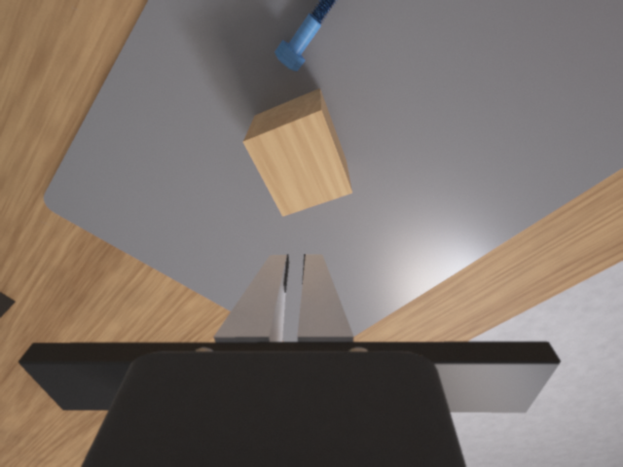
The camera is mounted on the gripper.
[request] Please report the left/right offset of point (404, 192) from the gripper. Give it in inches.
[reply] right by 2.5 inches
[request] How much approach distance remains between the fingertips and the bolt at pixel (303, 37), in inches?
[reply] roughly 3.8 inches
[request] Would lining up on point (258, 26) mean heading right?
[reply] no
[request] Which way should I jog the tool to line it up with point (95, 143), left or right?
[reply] left
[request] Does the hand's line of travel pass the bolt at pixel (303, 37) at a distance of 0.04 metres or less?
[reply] no
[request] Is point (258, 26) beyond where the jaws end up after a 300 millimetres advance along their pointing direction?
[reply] no
